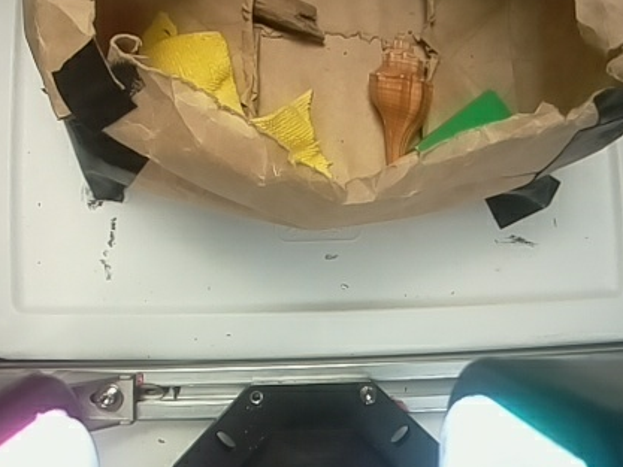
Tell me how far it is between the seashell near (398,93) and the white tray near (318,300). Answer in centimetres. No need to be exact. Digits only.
13
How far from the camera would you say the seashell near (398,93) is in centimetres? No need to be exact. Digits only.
28
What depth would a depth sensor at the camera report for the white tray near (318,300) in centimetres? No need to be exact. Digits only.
29
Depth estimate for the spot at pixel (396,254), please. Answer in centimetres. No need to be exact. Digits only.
30
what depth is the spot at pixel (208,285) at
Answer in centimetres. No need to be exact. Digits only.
28
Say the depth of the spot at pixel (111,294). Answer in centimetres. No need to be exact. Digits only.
27
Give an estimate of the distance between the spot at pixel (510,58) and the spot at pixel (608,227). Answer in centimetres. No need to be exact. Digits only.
12
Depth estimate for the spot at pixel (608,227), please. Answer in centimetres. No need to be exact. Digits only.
32
